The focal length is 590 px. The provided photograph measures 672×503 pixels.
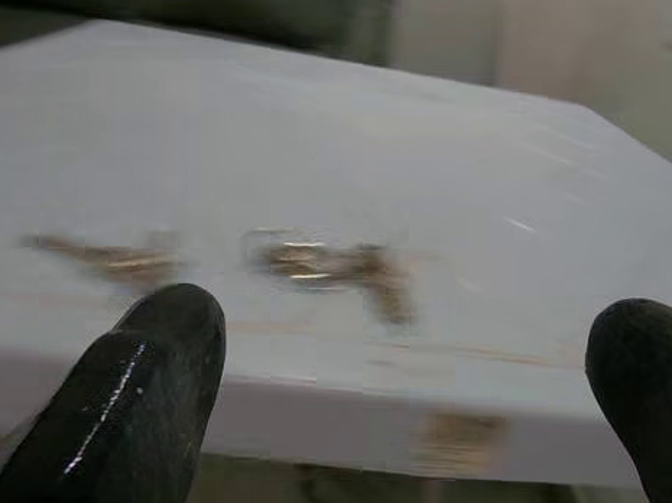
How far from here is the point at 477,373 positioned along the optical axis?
255mm

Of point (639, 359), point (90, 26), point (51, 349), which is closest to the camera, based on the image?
point (639, 359)

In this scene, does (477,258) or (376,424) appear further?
(477,258)

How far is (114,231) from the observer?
309mm

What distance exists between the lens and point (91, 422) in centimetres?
6.4

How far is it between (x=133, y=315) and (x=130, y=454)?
2.6 centimetres

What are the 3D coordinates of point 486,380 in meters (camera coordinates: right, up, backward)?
(0.065, -0.056, -0.251)

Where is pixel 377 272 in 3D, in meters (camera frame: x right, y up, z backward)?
(0.023, -0.011, -0.314)

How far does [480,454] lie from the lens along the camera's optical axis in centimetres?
24.6

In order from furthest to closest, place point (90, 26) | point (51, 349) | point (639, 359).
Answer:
point (90, 26)
point (51, 349)
point (639, 359)

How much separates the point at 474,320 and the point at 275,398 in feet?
0.370

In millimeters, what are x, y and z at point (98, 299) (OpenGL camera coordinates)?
(-101, -21, -257)

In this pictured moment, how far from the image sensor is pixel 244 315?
264mm

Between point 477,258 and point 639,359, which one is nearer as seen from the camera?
point 639,359

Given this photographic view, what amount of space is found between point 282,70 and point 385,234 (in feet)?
1.633

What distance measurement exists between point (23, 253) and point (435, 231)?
0.753ft

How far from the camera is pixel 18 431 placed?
6.6 cm

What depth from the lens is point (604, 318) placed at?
97 mm

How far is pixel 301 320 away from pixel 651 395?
196 millimetres

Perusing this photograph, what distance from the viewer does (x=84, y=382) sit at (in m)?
0.070

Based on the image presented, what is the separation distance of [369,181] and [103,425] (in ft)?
1.291

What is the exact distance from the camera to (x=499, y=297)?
0.315m
